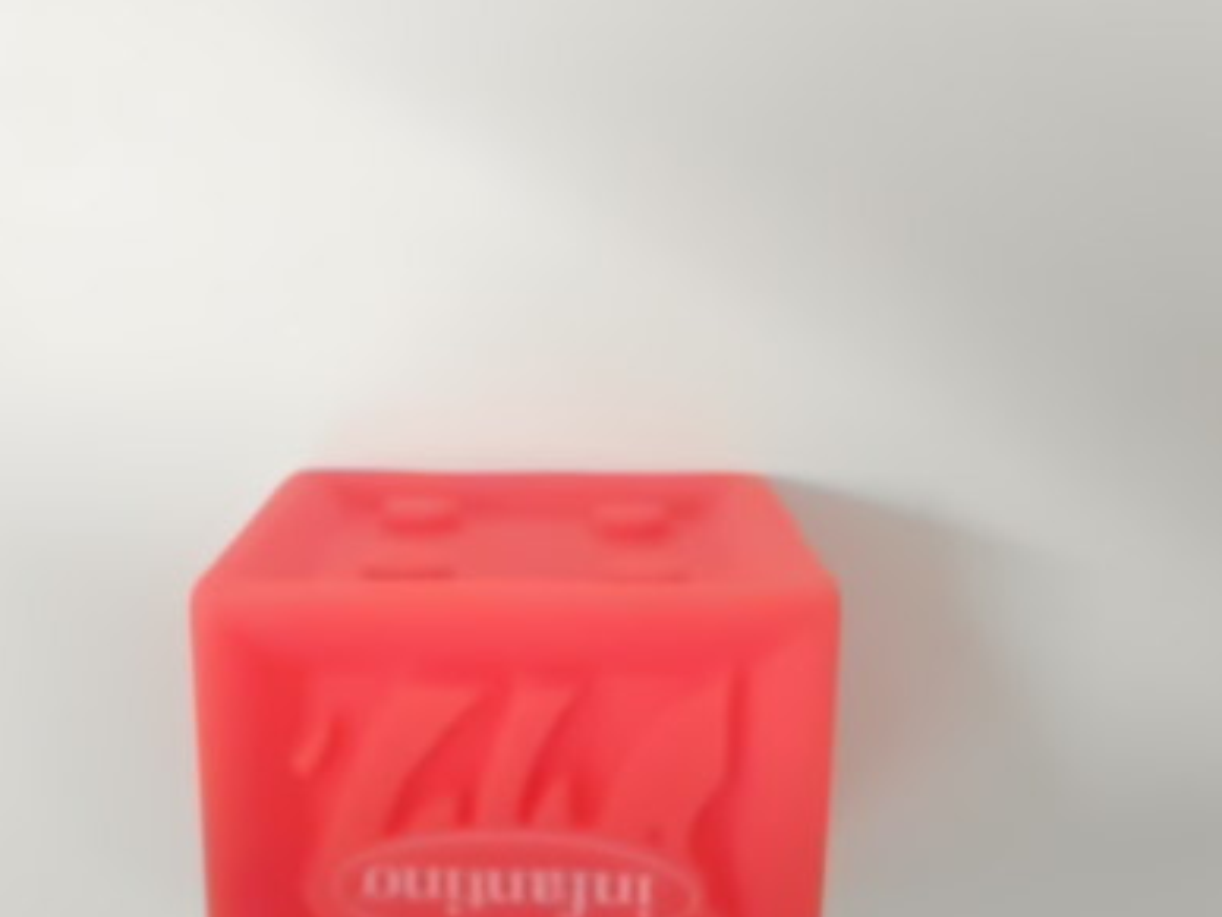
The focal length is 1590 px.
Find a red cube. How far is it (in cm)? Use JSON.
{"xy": [514, 716], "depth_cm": 13.4}
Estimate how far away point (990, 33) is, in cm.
16.5
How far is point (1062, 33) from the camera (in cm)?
16.5
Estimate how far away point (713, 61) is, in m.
0.17
